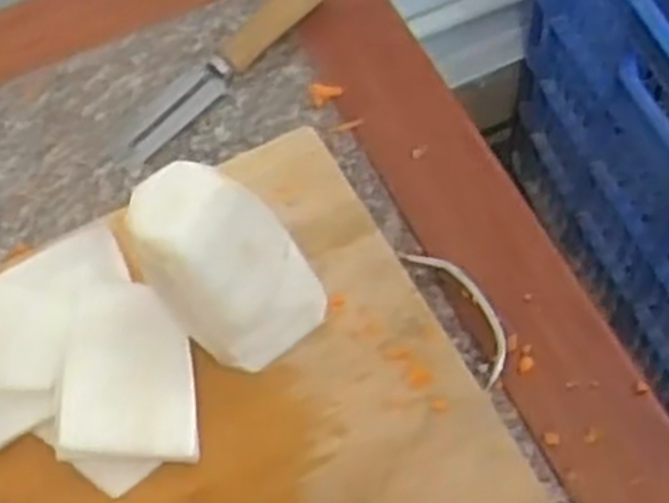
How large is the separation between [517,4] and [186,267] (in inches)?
24.81

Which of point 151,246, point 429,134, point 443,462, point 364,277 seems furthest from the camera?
point 429,134

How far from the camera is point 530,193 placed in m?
1.044

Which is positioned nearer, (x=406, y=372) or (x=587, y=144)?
(x=406, y=372)

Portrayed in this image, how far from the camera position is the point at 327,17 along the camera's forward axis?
0.597m

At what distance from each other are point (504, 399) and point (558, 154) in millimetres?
514

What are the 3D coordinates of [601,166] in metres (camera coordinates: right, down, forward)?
(0.228, -0.072, 0.842)

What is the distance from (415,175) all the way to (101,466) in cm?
22.0

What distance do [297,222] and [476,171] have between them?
10.1 centimetres

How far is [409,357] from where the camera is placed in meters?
0.462

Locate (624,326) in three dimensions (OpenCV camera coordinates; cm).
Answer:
(27.5, 7.1, 93.2)

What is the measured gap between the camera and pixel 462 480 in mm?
431

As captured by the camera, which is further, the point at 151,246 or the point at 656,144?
the point at 656,144

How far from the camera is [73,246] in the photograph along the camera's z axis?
49.0cm

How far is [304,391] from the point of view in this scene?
460mm

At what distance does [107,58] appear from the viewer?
23.78 inches

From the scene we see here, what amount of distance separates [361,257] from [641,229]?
0.381m

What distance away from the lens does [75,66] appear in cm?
60.4

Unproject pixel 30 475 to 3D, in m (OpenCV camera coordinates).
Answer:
(-0.135, 0.099, 0.451)

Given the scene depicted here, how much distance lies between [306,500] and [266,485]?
0.064ft

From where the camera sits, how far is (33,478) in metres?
0.450

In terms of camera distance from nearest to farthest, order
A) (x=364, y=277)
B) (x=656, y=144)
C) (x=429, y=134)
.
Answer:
(x=364, y=277) < (x=429, y=134) < (x=656, y=144)

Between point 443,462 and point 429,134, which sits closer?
point 443,462
